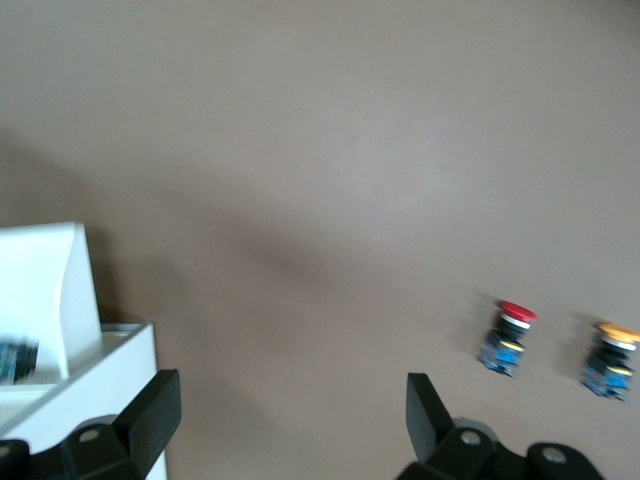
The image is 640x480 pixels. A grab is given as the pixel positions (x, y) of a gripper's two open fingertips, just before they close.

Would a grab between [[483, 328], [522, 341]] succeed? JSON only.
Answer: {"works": true}

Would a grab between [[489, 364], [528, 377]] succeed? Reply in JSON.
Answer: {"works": false, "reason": "finger_hits_object"}

